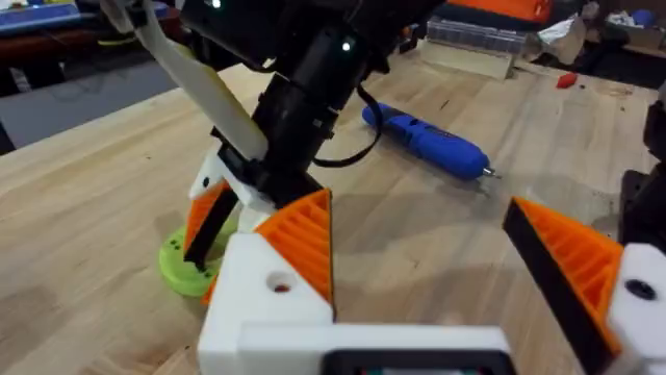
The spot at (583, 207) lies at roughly 46.0 cm from the camera.
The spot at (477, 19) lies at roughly 76.4 cm from the camera.
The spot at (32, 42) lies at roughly 117.7 cm from the camera.
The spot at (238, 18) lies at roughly 24.9 cm from the camera.
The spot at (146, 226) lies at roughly 40.7 cm from the camera.
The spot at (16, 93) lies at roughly 126.6 cm from the camera.
